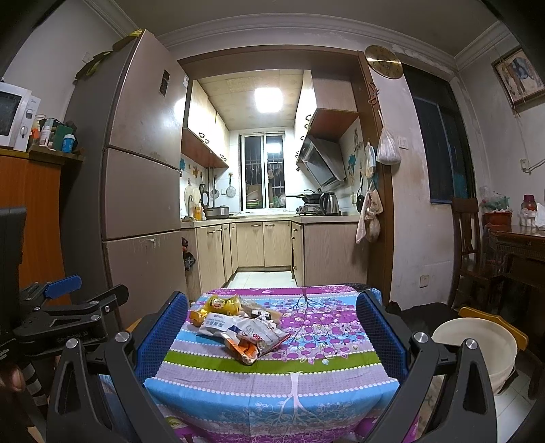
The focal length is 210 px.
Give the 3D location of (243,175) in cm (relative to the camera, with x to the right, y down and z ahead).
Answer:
(-49.8, -99.1, 352.9)

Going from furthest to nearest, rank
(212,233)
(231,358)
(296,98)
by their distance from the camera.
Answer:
(296,98), (212,233), (231,358)

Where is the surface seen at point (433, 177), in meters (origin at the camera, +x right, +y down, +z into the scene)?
(1.212, -0.418, 1.194)

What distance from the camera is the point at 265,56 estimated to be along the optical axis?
48.81 inches

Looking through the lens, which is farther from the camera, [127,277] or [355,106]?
[355,106]

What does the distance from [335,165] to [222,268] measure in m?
1.673

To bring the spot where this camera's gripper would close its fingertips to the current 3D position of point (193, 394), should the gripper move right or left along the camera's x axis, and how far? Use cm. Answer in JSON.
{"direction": "left", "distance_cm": 13.8}

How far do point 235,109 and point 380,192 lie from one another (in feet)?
7.773

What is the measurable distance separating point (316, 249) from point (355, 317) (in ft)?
3.274

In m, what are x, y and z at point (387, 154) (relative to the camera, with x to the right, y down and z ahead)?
(0.722, -0.488, 1.105)

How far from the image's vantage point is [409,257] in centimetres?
121.4

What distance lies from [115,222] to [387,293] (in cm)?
157.3

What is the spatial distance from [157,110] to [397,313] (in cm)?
183.7

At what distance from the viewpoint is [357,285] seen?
142.5cm

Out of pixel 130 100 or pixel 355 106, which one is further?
pixel 355 106

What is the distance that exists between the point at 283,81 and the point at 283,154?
1597 millimetres

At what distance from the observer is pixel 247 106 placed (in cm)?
252.9

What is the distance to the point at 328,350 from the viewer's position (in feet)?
1.299

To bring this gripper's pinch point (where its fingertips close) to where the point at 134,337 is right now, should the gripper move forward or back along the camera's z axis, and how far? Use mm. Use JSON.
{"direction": "back", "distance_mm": 54}

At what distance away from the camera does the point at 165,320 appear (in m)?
0.095

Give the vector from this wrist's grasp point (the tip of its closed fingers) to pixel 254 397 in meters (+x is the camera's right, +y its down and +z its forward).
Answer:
(-0.030, 0.239, 0.141)

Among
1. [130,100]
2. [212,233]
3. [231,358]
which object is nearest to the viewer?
[231,358]

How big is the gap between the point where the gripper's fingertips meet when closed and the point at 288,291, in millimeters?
688

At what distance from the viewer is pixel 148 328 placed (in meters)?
0.083

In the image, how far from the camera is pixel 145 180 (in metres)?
0.796

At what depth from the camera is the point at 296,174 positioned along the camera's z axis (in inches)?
135.50
